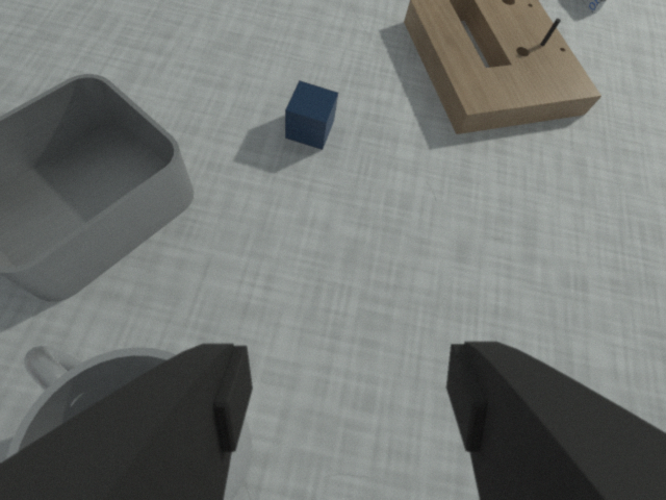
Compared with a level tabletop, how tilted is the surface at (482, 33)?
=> approximately 90°
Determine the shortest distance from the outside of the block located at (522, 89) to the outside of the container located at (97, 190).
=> approximately 22cm
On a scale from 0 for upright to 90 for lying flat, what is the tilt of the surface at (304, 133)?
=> approximately 0°
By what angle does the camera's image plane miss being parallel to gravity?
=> approximately 64°
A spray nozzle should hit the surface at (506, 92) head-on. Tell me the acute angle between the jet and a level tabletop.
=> approximately 90°
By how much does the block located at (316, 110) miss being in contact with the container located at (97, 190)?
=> approximately 8cm
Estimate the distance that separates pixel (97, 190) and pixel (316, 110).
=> approximately 17cm
